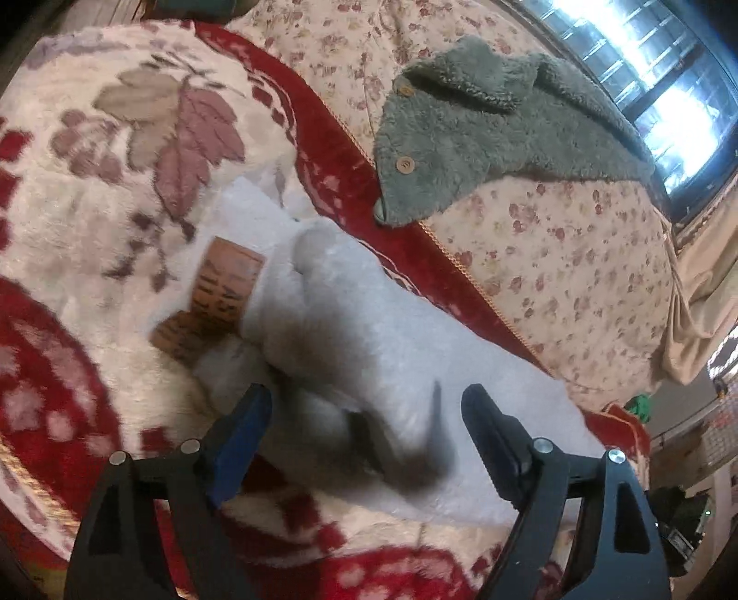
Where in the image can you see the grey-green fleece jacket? (485, 134)
